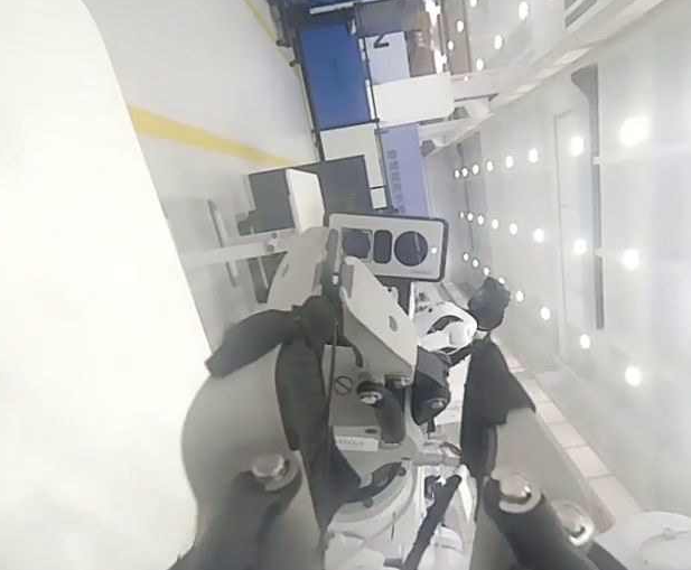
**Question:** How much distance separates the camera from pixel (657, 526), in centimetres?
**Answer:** 48.2 centimetres.

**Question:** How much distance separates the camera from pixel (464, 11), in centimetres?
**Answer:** 671.1 centimetres.

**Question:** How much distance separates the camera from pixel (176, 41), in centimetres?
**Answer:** 297.6 centimetres.

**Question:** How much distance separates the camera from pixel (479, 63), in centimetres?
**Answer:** 696.9 centimetres.

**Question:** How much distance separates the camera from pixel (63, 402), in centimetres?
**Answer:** 45.2 centimetres.

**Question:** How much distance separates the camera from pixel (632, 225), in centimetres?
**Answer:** 526.8 centimetres.

